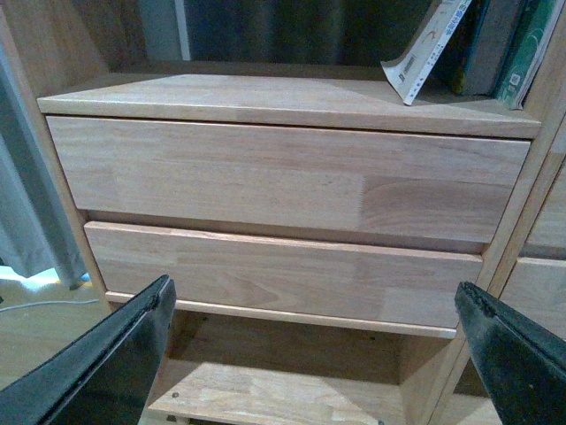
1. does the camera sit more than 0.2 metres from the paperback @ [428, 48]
yes
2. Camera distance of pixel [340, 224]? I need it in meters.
0.441 metres
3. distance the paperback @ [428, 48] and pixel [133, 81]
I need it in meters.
0.384 metres
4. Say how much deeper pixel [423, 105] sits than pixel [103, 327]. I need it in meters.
0.319 metres
